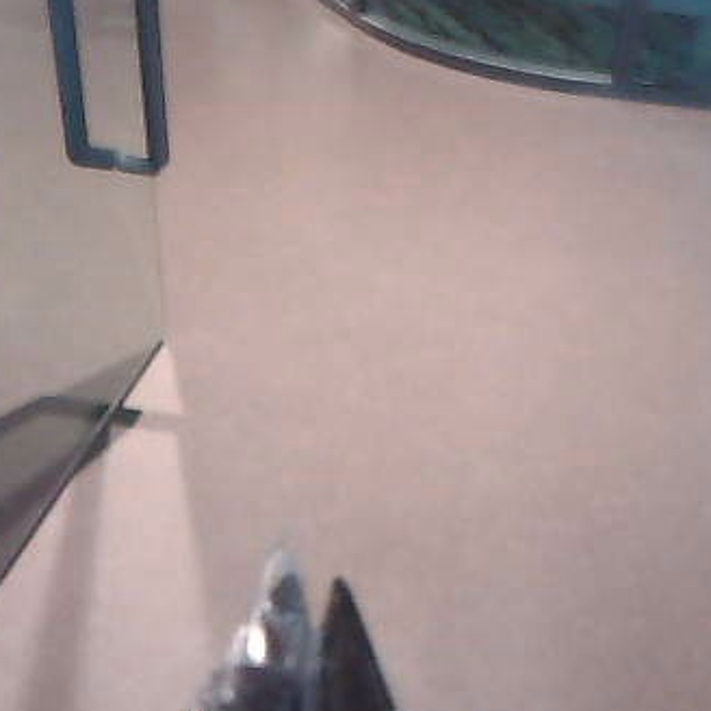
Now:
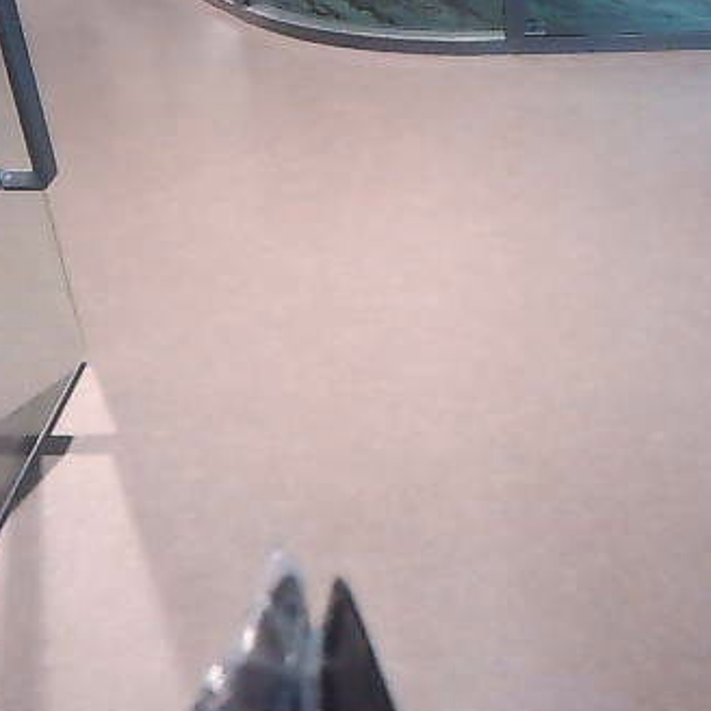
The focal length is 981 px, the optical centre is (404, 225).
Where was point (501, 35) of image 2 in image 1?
[608, 79]
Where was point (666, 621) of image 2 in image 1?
[691, 696]
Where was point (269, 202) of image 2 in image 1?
[356, 211]
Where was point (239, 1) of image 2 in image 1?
[355, 7]
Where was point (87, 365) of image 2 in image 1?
[165, 345]
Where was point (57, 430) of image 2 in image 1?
[128, 403]
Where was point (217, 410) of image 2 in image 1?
[279, 408]
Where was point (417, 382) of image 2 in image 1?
[475, 413]
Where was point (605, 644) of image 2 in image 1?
[627, 709]
